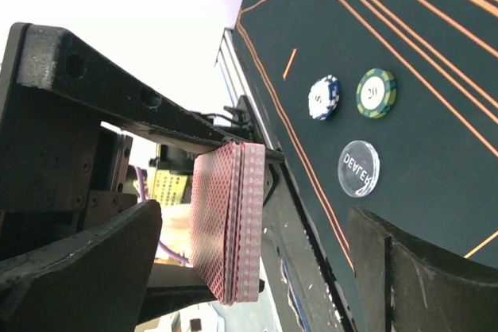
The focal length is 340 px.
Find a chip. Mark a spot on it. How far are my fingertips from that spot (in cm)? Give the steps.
Where the fingertips would meet: at (252, 209), depth ≈ 14.9 cm
Chip: at (375, 92), depth ≈ 28.1 cm
Forward = object depth - fingertip depth = 28.1 - 14.9 = 13.2 cm
Right of the fingertips ≈ 9.6 cm
Down from the fingertips ≈ -8.0 cm
Distance = √(forward² + right² + down²) = √(13.2² + 9.6² + (-8.0)²) = 18.2 cm
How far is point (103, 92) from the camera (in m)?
0.121
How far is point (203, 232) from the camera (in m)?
0.166
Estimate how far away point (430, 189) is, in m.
0.236
